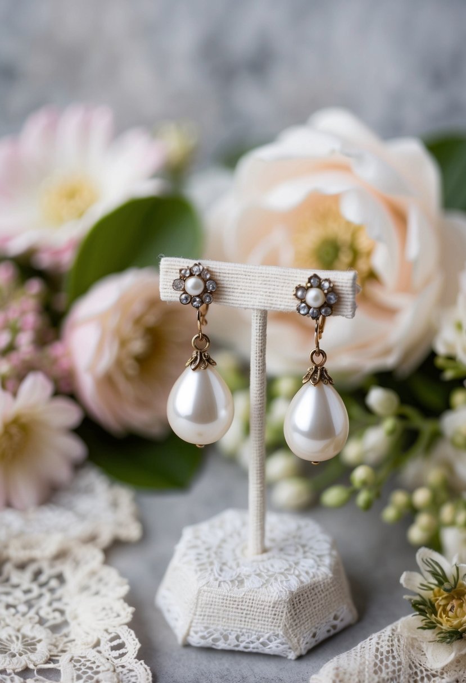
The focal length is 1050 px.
Which is at a greater distance from the camera, the jewelry display stand at [251, 545] or the pink flower at [127, 351]?
Probably the pink flower.

Before I go further, how long is the pearl drop earring at [319, 391]?
I make the pearl drop earring at [319, 391] about 3.9 cm.

Estimate depth: the pearl drop earring at [319, 391].
Estimated at 21.7 cm.

How far does the jewelry display stand at [251, 545] extend at its longest?
Roughly 8.5 cm.

Am I right that the pink flower at [127, 351] is wider than 2 cm? (Y/N)
Y

